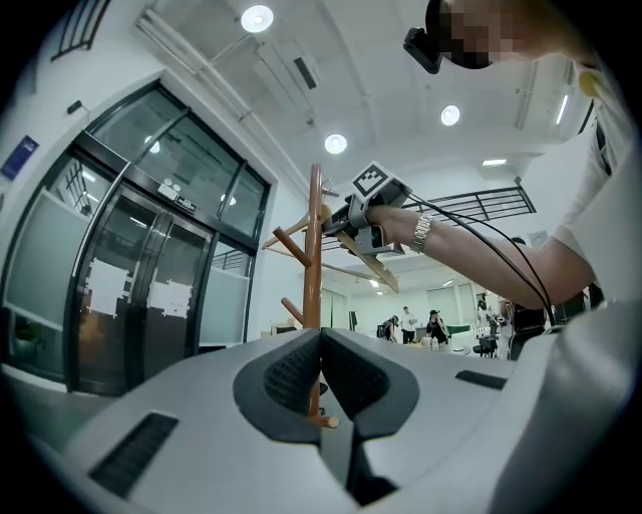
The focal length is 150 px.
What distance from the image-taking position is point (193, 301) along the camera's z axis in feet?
5.964

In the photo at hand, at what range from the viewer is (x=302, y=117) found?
306.8 centimetres

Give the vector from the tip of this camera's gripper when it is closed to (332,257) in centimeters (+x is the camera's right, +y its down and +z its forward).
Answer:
(29.6, 2.6, 366.2)

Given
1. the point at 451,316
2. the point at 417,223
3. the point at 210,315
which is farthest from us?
the point at 451,316

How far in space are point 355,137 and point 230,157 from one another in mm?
3291

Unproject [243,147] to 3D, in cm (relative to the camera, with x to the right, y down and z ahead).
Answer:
(-175.9, -245.2, 281.9)

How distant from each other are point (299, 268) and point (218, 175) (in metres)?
2.946

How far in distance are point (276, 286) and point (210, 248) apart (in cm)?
150.8

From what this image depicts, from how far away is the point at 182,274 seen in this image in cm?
174.0

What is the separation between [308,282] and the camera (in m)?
0.275

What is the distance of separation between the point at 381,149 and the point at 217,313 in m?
5.641

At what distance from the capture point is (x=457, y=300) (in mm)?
5555

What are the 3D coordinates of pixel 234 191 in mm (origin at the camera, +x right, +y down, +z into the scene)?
(-1805, -1325, 2800)

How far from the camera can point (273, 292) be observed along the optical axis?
3.019m

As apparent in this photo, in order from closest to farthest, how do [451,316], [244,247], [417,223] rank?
[417,223] < [244,247] < [451,316]

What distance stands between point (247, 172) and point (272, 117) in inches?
60.85

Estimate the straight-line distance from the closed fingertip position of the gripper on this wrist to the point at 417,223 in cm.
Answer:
21.9

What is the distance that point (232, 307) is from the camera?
8.111 feet

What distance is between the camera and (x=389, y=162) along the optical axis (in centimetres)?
395.3

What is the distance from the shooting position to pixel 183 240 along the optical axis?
180.7cm

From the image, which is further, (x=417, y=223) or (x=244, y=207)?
(x=244, y=207)

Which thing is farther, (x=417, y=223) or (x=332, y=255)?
(x=332, y=255)

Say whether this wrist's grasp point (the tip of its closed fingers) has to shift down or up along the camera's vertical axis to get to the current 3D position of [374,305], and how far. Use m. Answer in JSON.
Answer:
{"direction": "down", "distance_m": 2.504}

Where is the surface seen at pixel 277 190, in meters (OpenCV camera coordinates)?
(-1.112, -1.661, 3.676)

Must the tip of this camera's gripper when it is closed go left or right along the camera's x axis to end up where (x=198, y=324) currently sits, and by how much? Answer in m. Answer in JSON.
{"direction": "left", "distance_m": 1.803}

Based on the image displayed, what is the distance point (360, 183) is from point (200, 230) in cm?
272.8

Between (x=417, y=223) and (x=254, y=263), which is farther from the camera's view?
(x=254, y=263)
